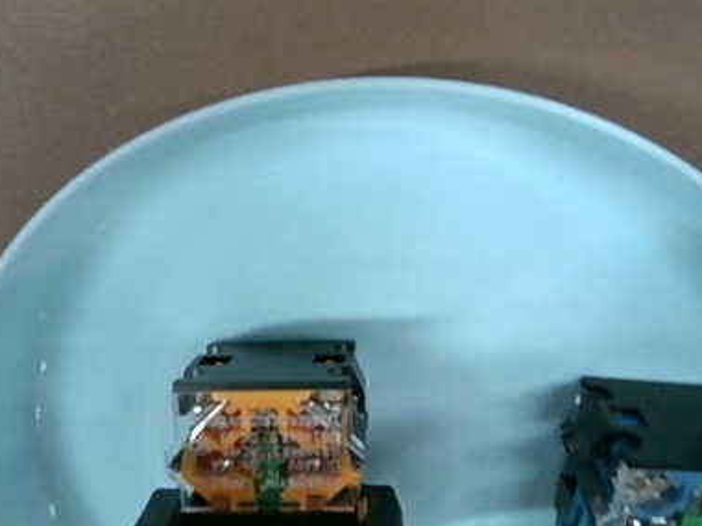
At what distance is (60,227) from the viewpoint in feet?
0.43

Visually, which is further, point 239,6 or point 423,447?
point 423,447

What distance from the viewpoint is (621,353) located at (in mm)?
152

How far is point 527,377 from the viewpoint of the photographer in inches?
6.14

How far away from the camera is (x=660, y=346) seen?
0.15 meters

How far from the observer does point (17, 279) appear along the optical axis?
0.446 feet

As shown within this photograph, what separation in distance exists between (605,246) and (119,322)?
0.335 feet

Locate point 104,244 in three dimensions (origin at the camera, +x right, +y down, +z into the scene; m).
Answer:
(-0.050, -0.004, 0.144)

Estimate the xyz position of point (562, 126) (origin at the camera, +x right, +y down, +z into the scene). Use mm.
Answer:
(35, -22, 119)

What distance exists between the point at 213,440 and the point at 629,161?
90mm

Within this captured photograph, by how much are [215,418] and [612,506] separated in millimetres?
76

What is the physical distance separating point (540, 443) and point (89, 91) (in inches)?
4.79

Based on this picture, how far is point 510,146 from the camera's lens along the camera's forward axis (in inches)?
5.18

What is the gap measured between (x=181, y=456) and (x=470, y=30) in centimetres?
9.6

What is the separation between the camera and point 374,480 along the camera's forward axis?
0.555 ft

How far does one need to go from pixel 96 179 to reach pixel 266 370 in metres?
0.05

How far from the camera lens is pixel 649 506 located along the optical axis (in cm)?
13.5

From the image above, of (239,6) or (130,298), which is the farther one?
(130,298)

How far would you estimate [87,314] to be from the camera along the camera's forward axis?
6.00 inches

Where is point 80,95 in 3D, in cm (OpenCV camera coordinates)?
(-5.3, -3.3, 13.7)
